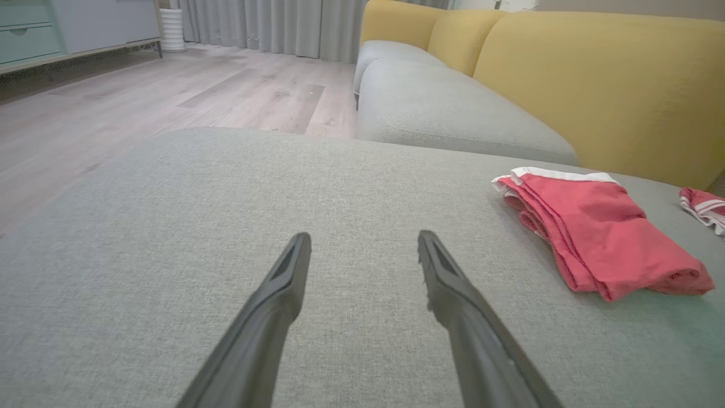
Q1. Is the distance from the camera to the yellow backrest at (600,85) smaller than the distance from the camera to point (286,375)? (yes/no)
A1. No.

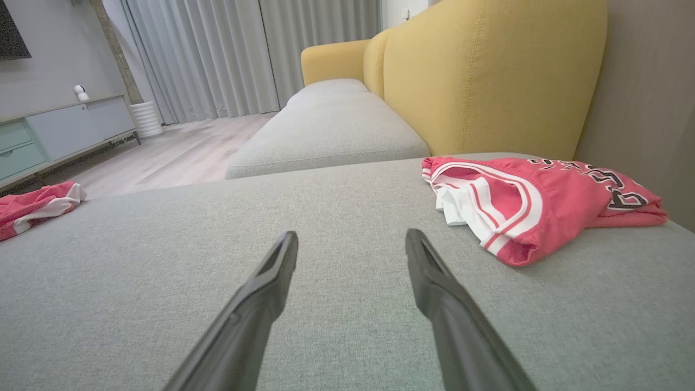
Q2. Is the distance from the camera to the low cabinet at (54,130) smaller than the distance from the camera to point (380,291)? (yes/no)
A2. No.

